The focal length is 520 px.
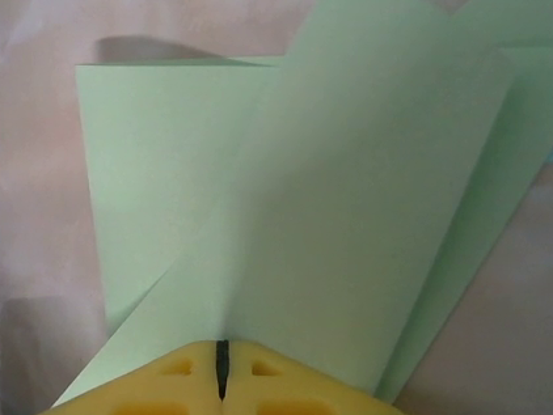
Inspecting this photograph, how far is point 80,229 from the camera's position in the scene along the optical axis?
111mm

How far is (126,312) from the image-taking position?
4.29 inches

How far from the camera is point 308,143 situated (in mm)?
77

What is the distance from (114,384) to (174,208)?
32mm

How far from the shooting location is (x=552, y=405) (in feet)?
0.23

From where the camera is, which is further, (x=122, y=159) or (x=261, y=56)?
(x=122, y=159)

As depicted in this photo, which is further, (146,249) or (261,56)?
(146,249)

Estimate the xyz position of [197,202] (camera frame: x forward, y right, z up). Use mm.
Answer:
(91, -14, 1)

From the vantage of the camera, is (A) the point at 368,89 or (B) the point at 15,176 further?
(B) the point at 15,176

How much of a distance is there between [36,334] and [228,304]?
6.9 centimetres

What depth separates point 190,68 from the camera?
0.276 feet

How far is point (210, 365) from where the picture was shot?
0.267ft

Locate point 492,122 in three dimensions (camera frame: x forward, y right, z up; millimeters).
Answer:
(64, 26, 10)

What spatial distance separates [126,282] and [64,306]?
0.085 ft

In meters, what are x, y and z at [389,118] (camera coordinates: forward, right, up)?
(0.070, 0.015, 0.012)

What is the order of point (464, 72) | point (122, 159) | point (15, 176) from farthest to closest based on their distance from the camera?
point (15, 176), point (122, 159), point (464, 72)

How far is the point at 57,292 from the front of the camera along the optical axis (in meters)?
0.12

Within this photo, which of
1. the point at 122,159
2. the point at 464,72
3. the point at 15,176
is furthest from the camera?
the point at 15,176

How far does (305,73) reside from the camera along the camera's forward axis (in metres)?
0.07

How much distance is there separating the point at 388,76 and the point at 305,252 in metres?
0.03

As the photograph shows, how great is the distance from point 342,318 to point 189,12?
55 millimetres

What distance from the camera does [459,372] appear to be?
7.5 centimetres

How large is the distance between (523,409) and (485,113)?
39mm
